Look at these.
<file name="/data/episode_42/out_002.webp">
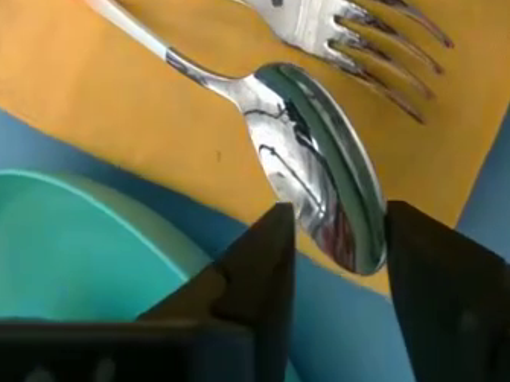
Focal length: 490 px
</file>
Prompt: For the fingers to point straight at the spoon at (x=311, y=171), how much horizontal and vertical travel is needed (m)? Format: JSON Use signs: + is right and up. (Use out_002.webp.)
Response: {"right_m": -0.006, "up_m": 0.010}

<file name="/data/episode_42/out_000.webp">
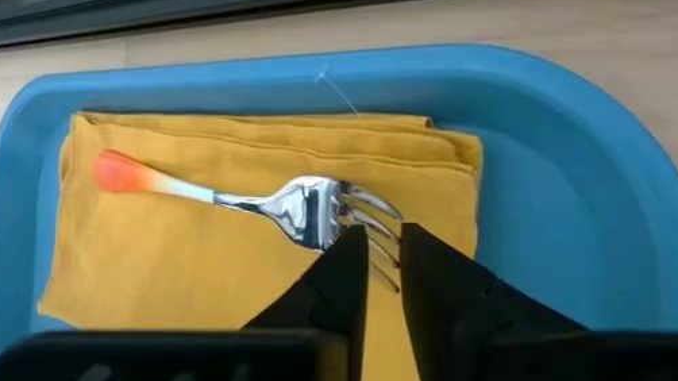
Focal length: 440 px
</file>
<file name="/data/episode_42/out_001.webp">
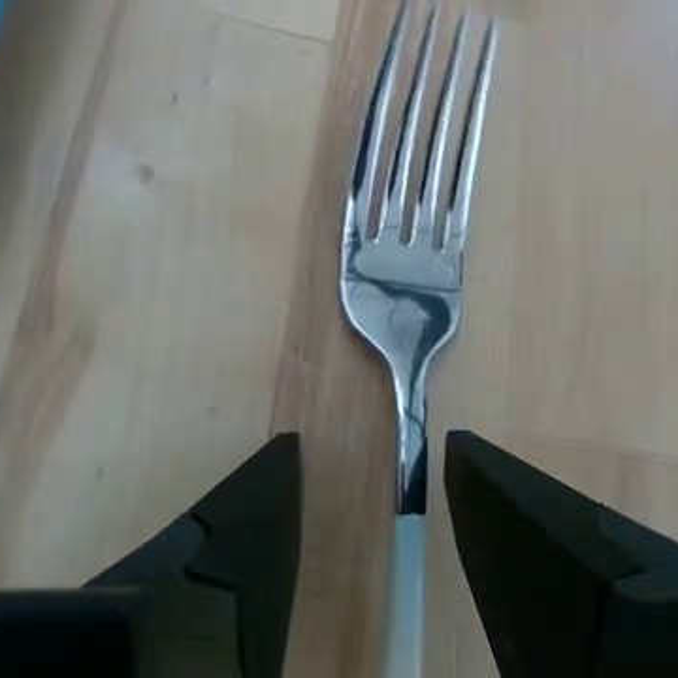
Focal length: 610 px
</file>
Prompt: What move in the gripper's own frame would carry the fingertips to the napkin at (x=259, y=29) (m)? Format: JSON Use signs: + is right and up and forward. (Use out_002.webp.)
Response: {"right_m": -0.020, "up_m": 0.035, "forward_m": 0.051}

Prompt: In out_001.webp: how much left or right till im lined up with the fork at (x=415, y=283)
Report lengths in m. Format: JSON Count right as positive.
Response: {"right_m": 0.009}

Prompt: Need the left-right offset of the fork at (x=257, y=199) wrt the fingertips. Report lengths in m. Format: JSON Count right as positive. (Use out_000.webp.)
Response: {"right_m": -0.042}

